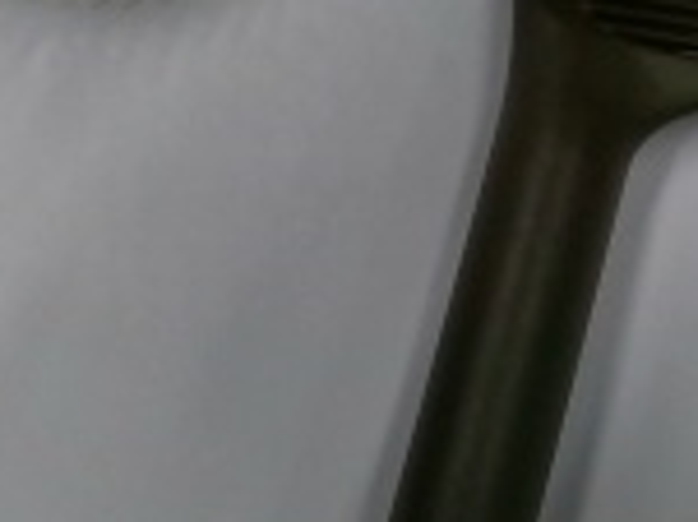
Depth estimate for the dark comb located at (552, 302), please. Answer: ~133mm.
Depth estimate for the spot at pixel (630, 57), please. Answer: ~139mm.
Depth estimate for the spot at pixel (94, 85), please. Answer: ~172mm.
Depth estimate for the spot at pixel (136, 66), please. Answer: ~171mm.
